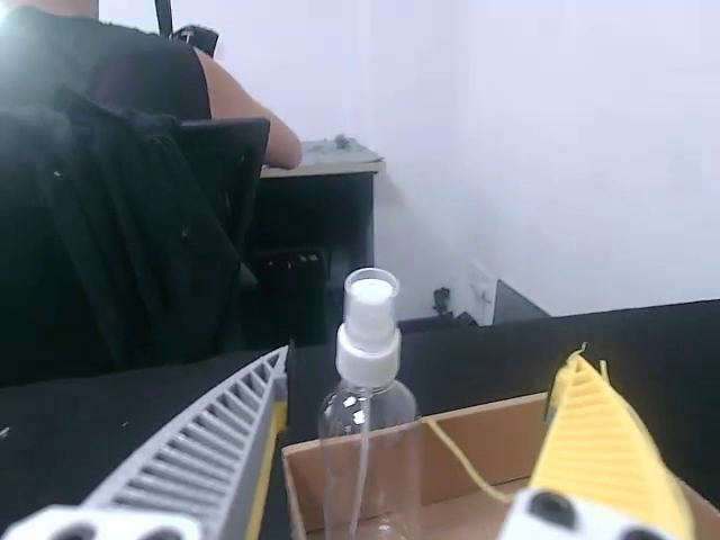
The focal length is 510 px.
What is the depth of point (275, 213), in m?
1.519
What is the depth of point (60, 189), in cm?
49.8
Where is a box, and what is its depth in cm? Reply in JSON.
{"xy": [501, 433], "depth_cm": 26.6}
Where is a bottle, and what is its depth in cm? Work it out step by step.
Pixel: (368, 424)
Endpoints: (323, 404), (415, 404)
Apparent span = 415 - 323 = 92 px
Physical span ≈ 3.8 cm
Distance = focal length * physical span / apparent span = 510 * 3.8 / 92 = 21.1 cm
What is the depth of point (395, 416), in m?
0.200
